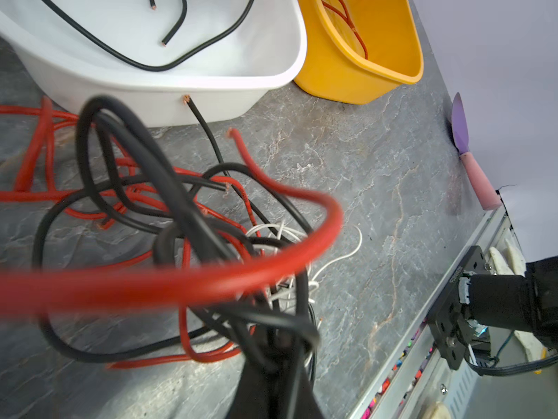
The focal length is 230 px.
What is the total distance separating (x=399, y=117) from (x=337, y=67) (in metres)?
0.194

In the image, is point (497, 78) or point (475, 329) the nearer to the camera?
point (475, 329)

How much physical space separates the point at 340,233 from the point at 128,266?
182 mm

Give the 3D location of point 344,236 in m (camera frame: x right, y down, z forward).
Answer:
(0.065, 0.025, 0.241)

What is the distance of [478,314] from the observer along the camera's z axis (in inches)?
12.38

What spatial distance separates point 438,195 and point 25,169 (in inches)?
17.91

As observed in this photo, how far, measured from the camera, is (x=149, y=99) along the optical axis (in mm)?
111

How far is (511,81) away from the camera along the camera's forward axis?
1.512ft

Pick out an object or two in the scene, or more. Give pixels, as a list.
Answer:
- cables (146, 286)

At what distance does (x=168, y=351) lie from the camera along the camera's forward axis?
0.454ft

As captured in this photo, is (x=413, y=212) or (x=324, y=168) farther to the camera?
(x=413, y=212)

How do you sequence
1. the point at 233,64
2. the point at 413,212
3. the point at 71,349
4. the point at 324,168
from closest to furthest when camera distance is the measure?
the point at 71,349, the point at 233,64, the point at 324,168, the point at 413,212

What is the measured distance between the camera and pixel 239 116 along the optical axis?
0.644ft

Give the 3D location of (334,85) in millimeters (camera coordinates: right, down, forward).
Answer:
(53, -112, 228)

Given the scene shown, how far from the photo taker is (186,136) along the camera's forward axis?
6.59 inches

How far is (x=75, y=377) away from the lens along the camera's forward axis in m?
0.114

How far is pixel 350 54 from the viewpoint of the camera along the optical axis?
0.608ft

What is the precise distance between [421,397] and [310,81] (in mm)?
330
